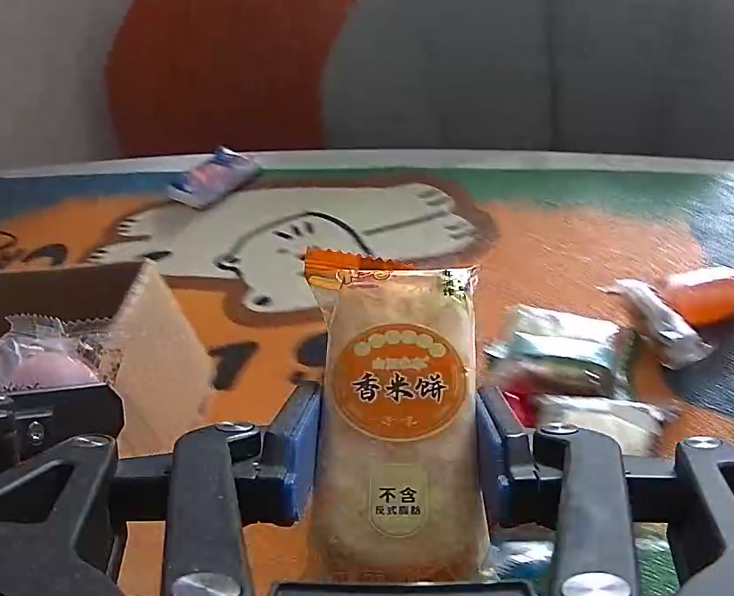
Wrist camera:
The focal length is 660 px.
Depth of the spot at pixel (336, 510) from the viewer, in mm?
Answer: 121
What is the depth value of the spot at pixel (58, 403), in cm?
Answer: 16.2
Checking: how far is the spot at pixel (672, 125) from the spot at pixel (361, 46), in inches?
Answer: 13.2
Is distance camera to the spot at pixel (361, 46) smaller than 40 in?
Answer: Yep
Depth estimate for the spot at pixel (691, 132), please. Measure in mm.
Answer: 573
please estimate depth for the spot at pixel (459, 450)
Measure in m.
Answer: 0.123
